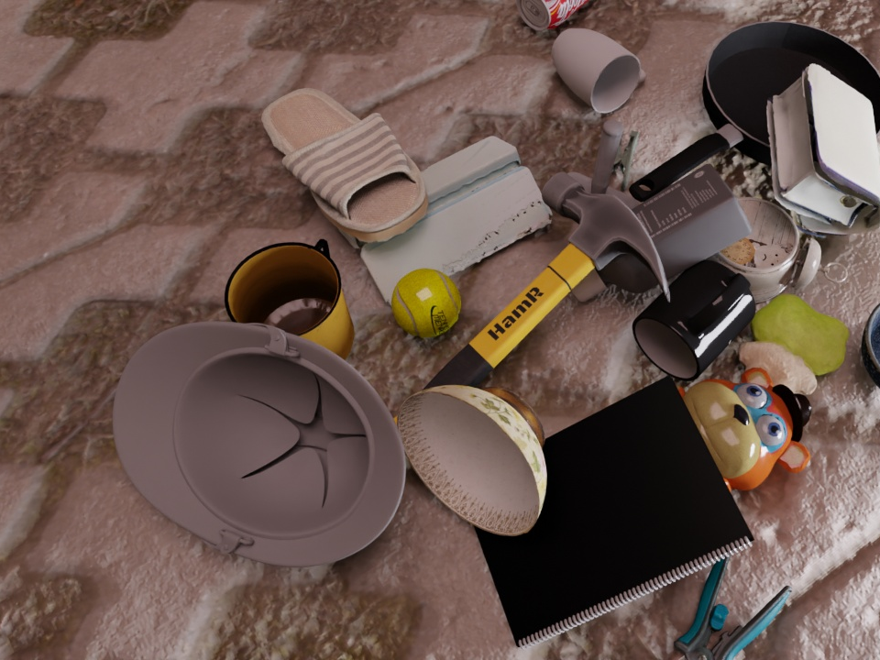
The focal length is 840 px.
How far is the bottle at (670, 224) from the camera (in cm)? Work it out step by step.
Opposite edges: (584, 294), (735, 198)
Physical size ≈ 17.3 cm
Apparent size = √((735 - 584)² + (294 - 198)²) = 179 px
Depth = focal length · physical size / apparent size = 840 · 17.3 / 179 = 81.2 cm
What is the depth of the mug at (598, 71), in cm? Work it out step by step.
Opposite edges: (555, 40), (631, 96)
Physical size ≈ 10.7 cm
Apparent size = √((631 - 555)² + (96 - 40)²) = 94 px
Depth = focal length · physical size / apparent size = 840 · 10.7 / 94 = 95.6 cm
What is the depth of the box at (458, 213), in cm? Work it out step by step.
Opposite edges: (362, 260), (531, 173)
Physical size ≈ 19.6 cm
Apparent size = √((531 - 362)² + (260 - 173)²) = 190 px
Depth = focal length · physical size / apparent size = 840 · 19.6 / 190 = 86.7 cm
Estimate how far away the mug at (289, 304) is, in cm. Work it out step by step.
Opposite edges: (224, 303), (347, 303)
Physical size ≈ 11.4 cm
Apparent size = 347 - 224 = 123 px
Depth = focal length · physical size / apparent size = 840 · 11.4 / 123 = 77.9 cm
